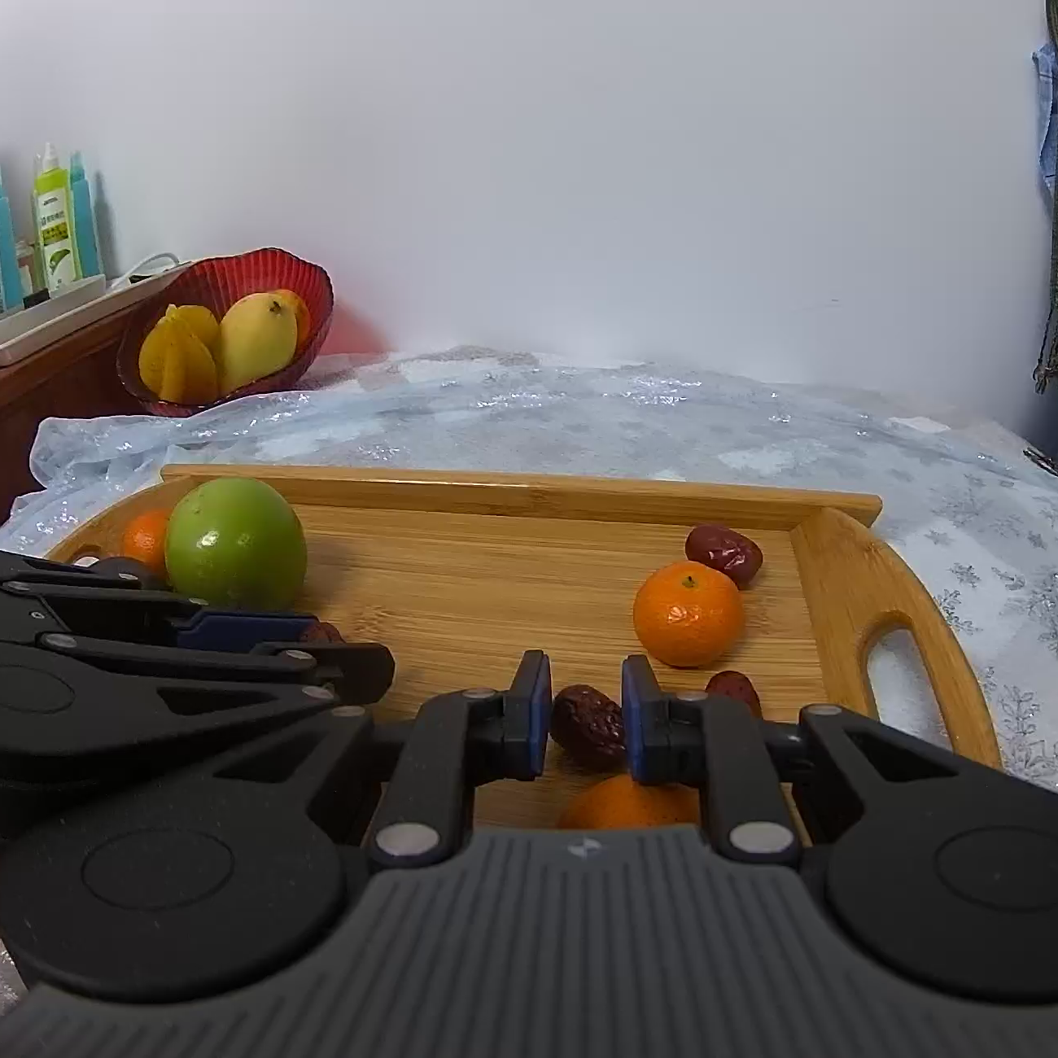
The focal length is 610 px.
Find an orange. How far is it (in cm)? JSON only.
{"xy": [686, 611], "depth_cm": 18.9}
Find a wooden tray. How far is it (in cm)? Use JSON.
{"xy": [461, 570], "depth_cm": 24.4}
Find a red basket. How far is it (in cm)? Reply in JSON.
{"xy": [216, 281], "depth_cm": 52.2}
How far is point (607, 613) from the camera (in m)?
0.224
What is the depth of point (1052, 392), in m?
0.511
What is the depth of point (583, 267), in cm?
54.5
